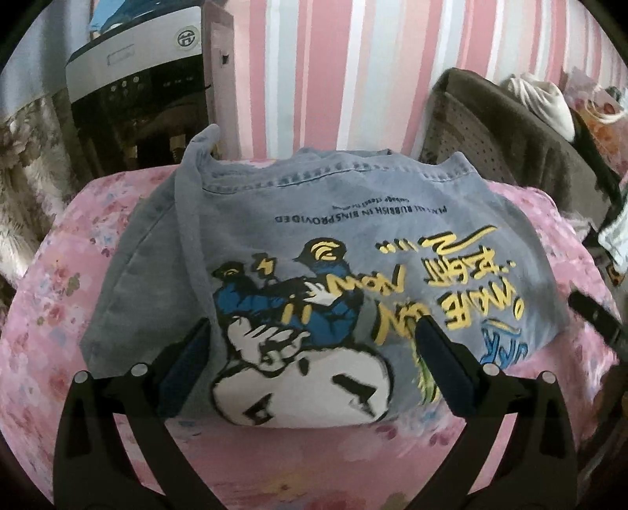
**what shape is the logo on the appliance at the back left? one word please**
round

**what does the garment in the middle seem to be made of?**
it looks like a denim-style woven fabric.

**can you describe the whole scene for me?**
a grey-blue garment with a cartoon print and yellow lettering lies folded on a pink floral cloth, with black gripper fingers reaching in from the bottom. behind it there's a pink, white and pale blue striped wall, with a dark-fronted appliance on the left. some fabric items and bags are piled up on the right.

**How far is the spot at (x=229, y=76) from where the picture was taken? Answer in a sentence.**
The scene depth at the spot at (x=229, y=76) is 19.3 inches.

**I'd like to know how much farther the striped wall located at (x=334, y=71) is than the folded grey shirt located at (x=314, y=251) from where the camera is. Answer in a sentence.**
How much farther the striped wall located at (x=334, y=71) is than the folded grey shirt located at (x=314, y=251) from the camera: 16.3 inches.

